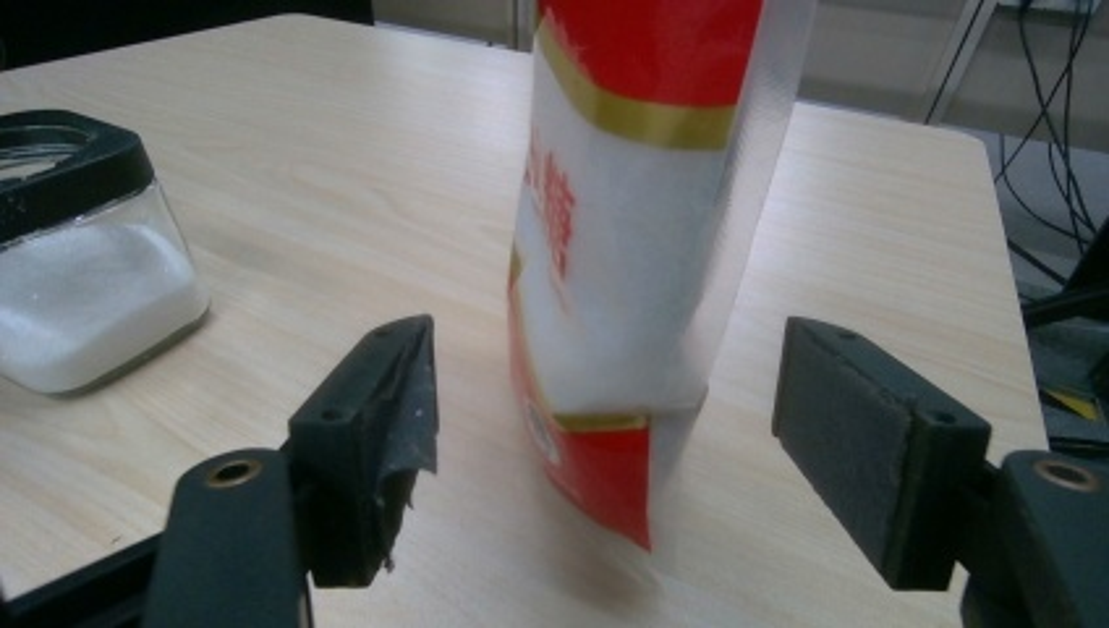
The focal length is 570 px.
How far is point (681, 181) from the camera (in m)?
0.09
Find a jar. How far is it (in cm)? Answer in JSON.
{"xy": [79, 276], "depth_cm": 20.1}
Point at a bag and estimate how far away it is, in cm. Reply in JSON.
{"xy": [629, 197], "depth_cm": 10.0}
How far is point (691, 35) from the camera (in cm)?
7.9
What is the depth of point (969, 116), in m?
1.43
